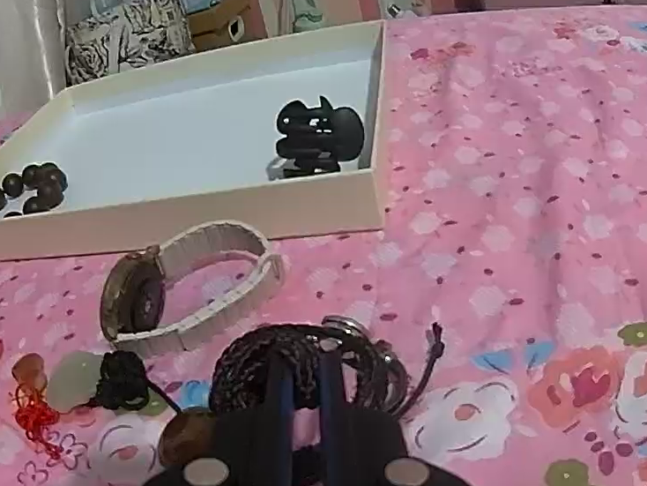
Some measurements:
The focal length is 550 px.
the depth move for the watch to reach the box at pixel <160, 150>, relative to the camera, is farther
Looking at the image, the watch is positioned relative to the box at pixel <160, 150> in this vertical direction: down.
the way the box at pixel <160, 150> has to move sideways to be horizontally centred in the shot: right.
